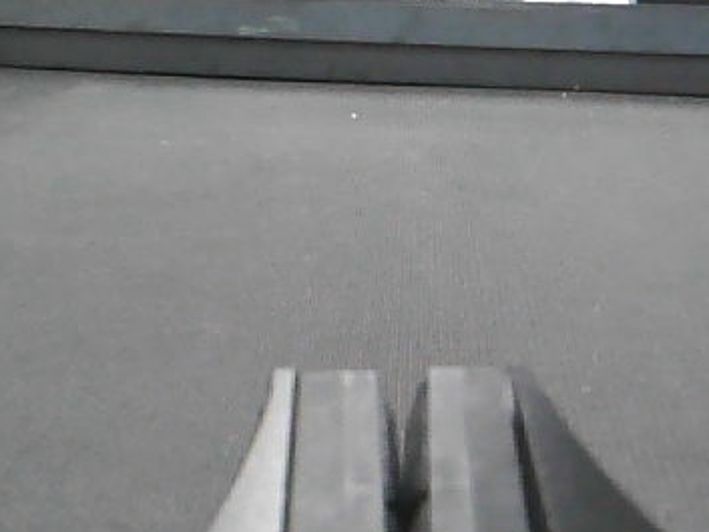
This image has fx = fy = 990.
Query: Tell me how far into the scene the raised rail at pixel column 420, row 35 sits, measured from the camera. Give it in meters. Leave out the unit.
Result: 0.903
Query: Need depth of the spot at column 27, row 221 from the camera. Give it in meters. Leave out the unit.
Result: 0.603
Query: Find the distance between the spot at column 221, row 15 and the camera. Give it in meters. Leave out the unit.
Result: 0.914
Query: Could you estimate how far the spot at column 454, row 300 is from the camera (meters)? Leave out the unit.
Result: 0.509
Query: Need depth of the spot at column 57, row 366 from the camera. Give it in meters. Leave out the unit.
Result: 0.448
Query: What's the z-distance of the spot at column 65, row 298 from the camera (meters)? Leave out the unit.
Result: 0.509
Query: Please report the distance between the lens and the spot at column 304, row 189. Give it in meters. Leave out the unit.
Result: 0.660
